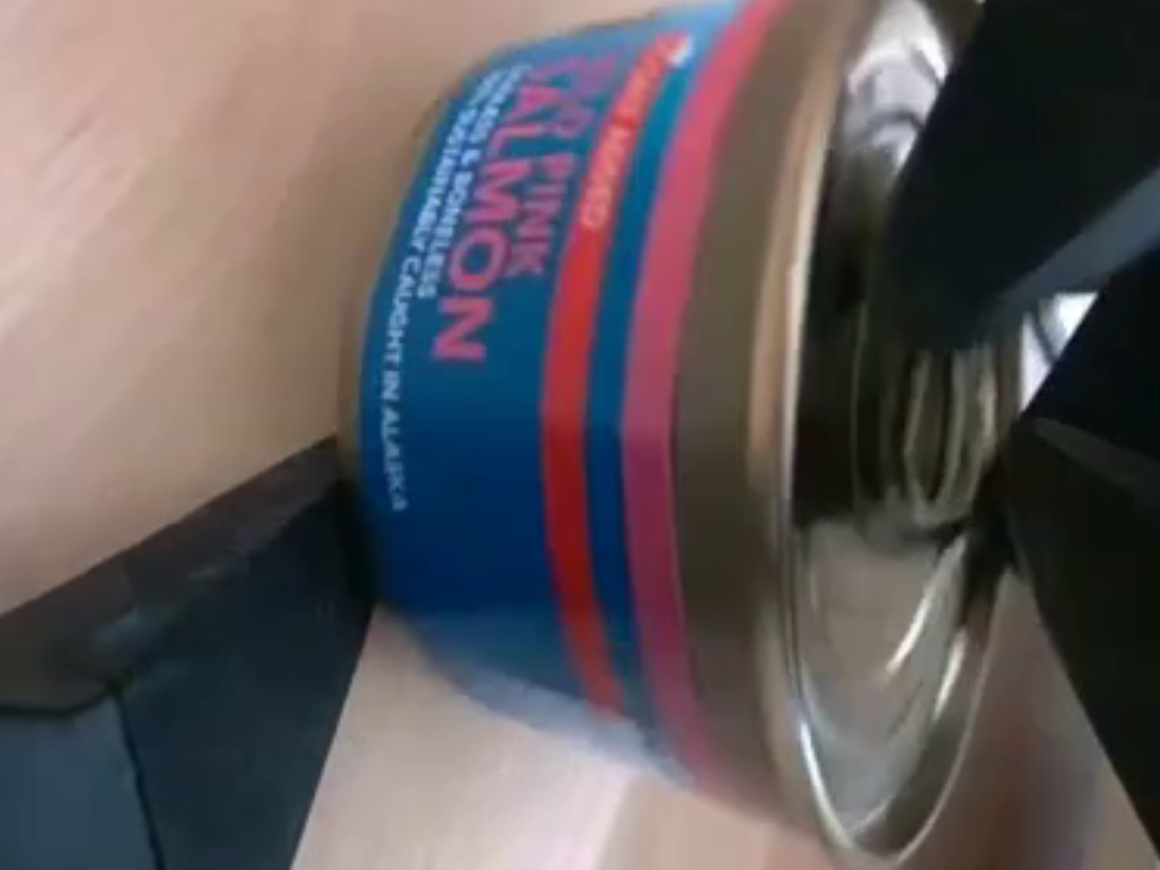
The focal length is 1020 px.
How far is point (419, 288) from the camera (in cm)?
8.9
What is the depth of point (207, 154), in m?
0.090
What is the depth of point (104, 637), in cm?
6.3
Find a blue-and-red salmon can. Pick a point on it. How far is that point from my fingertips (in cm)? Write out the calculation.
Where the fingertips would meet: at (680, 483), depth ≈ 10.9 cm
Blue-and-red salmon can: at (603, 378), depth ≈ 7.8 cm
Forward = object depth - fingertip depth = 7.8 - 10.9 = -3.1 cm
Right of the fingertips ≈ -0.9 cm
Down from the fingertips ≈ -1.3 cm
Total distance = √(forward² + right² + down²) = √((-3.1)² + (-0.9)² + (-1.3)²) = 3.5 cm
